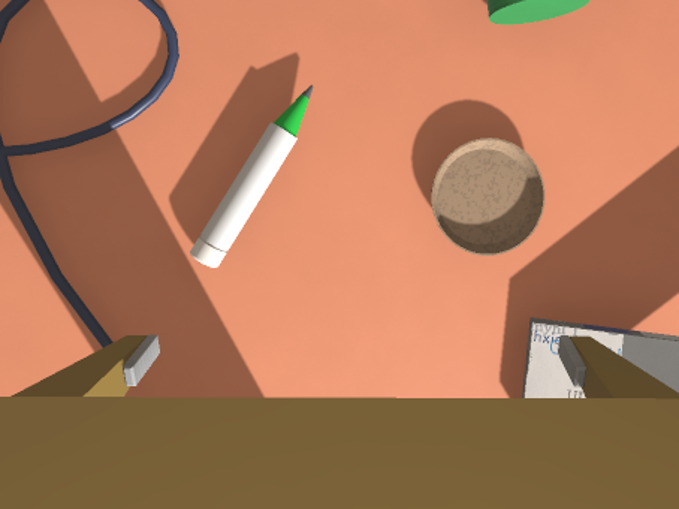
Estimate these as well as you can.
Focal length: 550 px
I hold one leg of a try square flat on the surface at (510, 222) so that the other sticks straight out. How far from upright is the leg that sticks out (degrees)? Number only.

1

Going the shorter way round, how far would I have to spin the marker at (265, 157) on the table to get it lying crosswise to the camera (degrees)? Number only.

59

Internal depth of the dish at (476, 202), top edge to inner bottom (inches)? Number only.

0.3

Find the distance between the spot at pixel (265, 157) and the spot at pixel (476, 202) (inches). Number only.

4.6

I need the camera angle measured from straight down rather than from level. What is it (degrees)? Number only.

8

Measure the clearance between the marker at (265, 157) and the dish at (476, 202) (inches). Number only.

3.0

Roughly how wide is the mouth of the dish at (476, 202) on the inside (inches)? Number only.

2.4

